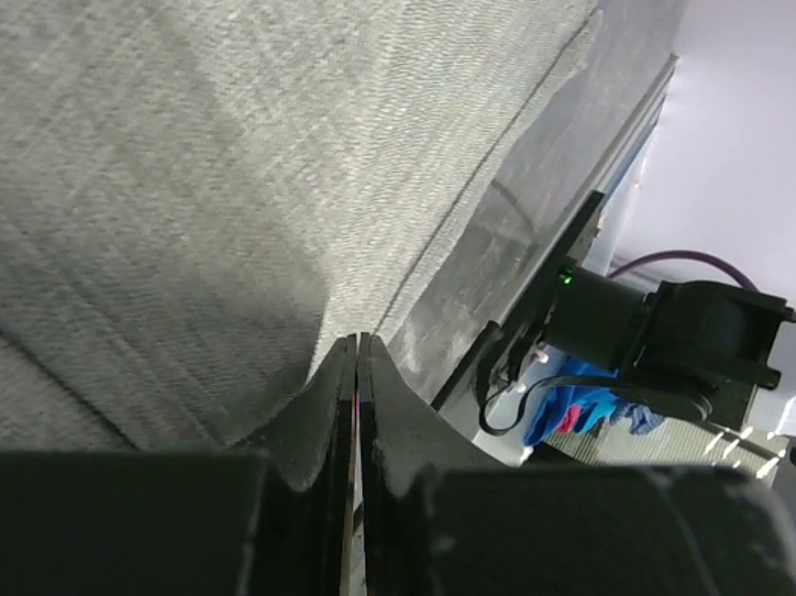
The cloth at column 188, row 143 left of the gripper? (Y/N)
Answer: Y
